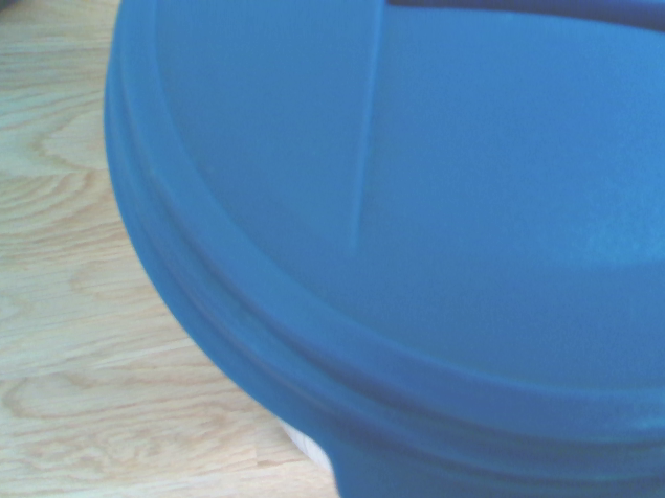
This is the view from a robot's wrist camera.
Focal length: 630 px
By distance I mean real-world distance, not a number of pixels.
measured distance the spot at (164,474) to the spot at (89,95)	192 millimetres
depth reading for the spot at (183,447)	259 millimetres
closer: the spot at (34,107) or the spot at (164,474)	the spot at (164,474)
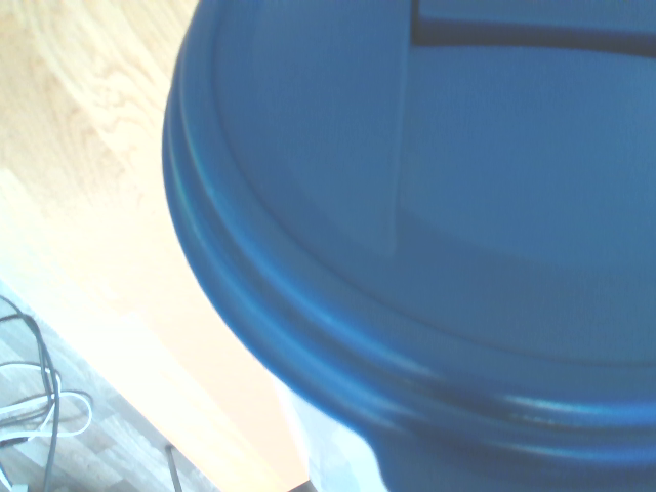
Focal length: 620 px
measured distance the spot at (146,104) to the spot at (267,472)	355 millimetres
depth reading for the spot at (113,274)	370 millimetres
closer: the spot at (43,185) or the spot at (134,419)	the spot at (43,185)
